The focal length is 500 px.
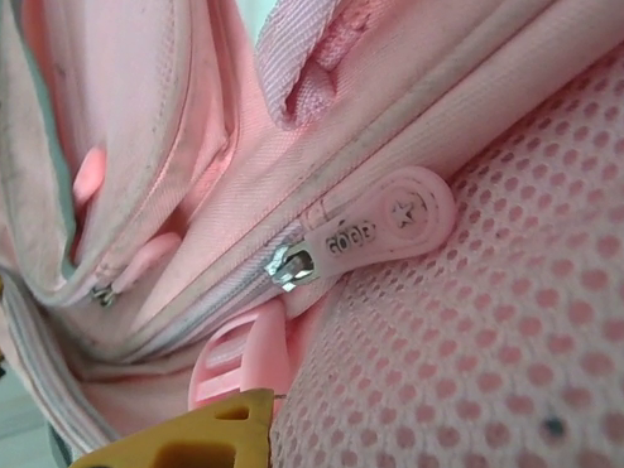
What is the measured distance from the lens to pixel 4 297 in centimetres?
24.5

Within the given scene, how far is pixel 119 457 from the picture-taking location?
0.07 metres

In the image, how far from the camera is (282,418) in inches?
2.84

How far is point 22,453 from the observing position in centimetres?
71.7

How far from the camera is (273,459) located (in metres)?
0.07

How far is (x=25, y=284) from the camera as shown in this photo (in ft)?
0.80
